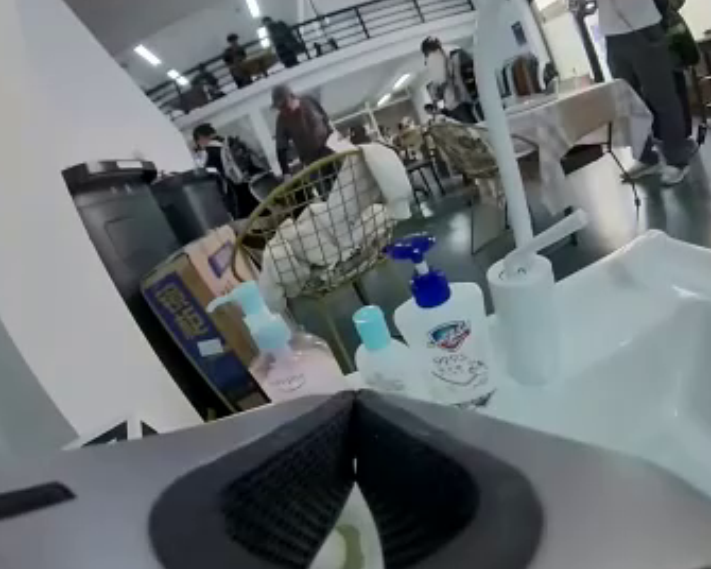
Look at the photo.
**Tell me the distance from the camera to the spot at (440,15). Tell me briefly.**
Close to 4.48 m.

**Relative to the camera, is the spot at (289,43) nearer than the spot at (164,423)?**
No

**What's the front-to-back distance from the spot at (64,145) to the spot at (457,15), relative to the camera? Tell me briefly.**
Looks like 3.03 m.

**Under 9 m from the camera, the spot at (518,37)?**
Yes

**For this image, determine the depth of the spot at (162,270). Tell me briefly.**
Somewhere near 0.71 m.

